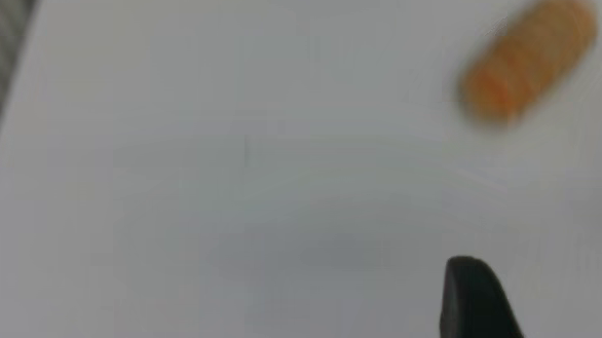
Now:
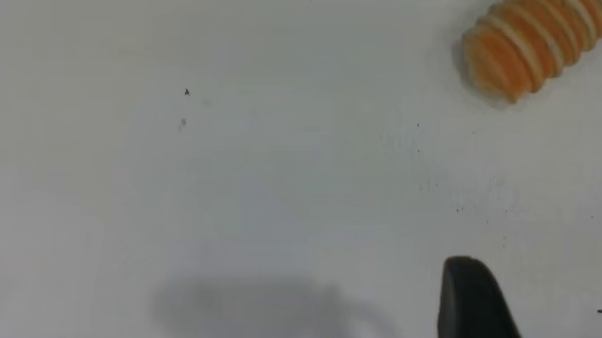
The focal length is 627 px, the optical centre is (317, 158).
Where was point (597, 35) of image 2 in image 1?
[561, 71]
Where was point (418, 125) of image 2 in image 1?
[434, 152]
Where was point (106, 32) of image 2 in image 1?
[182, 112]
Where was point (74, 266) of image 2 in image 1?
[164, 283]
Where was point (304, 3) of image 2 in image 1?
[331, 77]
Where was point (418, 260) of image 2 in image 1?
[450, 252]
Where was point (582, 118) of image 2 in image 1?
[568, 134]
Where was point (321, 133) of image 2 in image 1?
[355, 165]
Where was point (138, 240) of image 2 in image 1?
[214, 258]
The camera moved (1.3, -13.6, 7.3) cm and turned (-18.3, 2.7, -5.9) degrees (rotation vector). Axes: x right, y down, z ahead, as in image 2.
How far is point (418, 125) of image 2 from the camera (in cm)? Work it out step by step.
In image 1: (434, 152)
Lens distortion: small
Without the rotation = (434, 152) rotated by (18.3, -2.7, 5.9) degrees = (420, -43)
Parallax in y = -43 - 125 = -168 px
Pixels from centre = -43 - 158 = -201 px
Depth = (focal length * move down - pixels from centre * move ahead) / parallax = (627 * (-13.6) - (-201) * 7.3) / (-168) = (-8527.2 - (-1467.3)) / (-168) = -7059.9 / (-168) = 42.0 cm
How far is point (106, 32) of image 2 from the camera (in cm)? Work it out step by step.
In image 1: (182, 112)
Lens distortion: small
Without the rotation = (182, 112) rotated by (18.3, -2.7, 5.9) degrees = (155, -120)
Parallax in y = -120 - 32 = -152 px
Pixels from centre = -120 - 158 = -278 px
Depth = (focal length * move down - pixels from centre * move ahead) / parallax = (627 * (-13.6) - (-278) * 7.3) / (-152) = (-8527.2 - (-2029.4)) / (-152) = -6497.8 / (-152) = 42.7 cm
